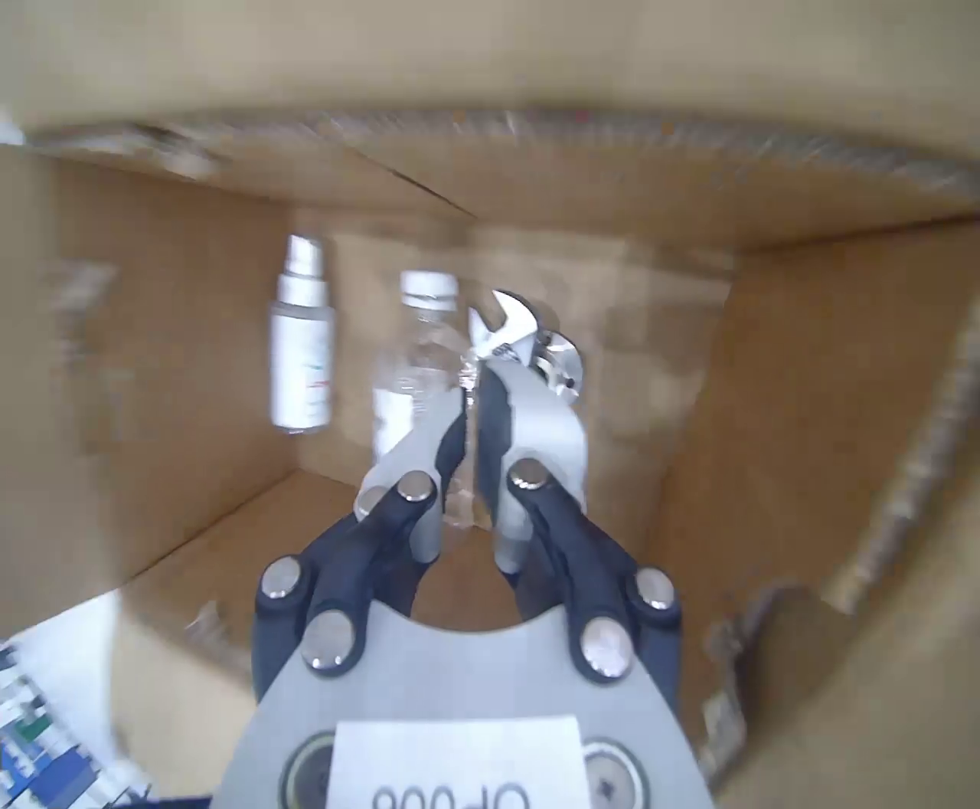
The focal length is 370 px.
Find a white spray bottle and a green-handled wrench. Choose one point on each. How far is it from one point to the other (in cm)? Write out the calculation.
White spray bottle: at (302, 361), depth ≈ 25.5 cm
Green-handled wrench: at (505, 327), depth ≈ 21.6 cm
Gap across the image ≈ 13.9 cm
Depth gap = 25.5 − 21.6 = 3.9 cm
Straight-line distance = √(gap across the image² + depth gap²) = √(13.9² + 3.9²) = 14.4 cm
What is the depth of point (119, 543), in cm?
19.6
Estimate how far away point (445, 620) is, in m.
0.214
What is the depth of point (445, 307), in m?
0.215
